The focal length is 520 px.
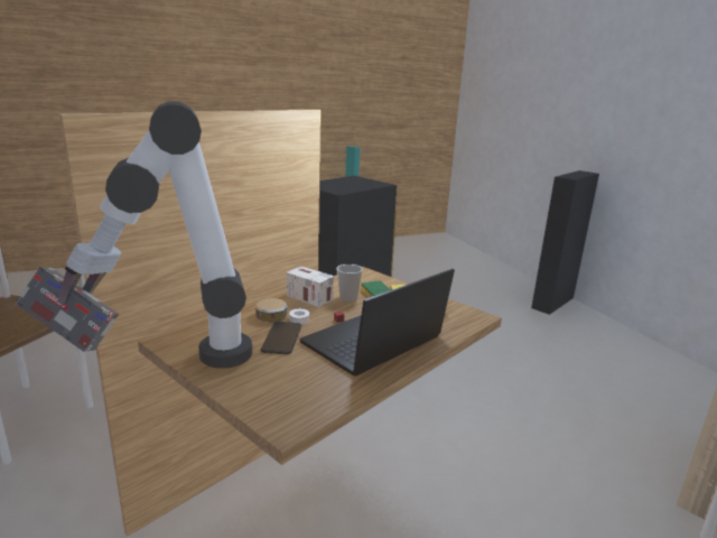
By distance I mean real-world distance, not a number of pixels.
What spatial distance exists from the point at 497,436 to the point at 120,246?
5.550ft

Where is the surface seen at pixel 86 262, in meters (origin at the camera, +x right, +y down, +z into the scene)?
(-0.522, -0.011, 1.008)

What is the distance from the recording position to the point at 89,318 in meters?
1.049

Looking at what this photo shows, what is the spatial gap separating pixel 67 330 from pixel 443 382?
1.914 metres

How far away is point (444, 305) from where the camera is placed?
130.3 centimetres

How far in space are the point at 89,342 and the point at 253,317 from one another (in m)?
0.446

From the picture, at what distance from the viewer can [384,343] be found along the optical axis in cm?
118.4

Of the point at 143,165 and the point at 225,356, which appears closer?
the point at 143,165

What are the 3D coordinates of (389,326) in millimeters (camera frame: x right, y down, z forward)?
(71, 131, 1168)

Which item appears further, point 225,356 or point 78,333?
point 225,356

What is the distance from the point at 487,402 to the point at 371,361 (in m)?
1.480

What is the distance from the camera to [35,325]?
2.052 m

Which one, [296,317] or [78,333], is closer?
[78,333]

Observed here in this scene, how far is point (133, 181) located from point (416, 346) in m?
0.739

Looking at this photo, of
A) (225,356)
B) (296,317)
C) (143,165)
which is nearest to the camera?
(143,165)

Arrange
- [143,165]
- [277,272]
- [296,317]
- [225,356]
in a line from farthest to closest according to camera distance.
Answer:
[277,272]
[296,317]
[225,356]
[143,165]

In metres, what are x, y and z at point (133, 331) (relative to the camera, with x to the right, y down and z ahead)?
(-0.651, 0.181, 1.516)

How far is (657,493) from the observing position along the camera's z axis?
1.947 metres

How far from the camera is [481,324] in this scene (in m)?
1.428

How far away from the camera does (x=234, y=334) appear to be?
1178 mm

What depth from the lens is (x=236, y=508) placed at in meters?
1.821

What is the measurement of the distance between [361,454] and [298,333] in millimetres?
985

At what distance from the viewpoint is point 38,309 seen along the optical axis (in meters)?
1.058
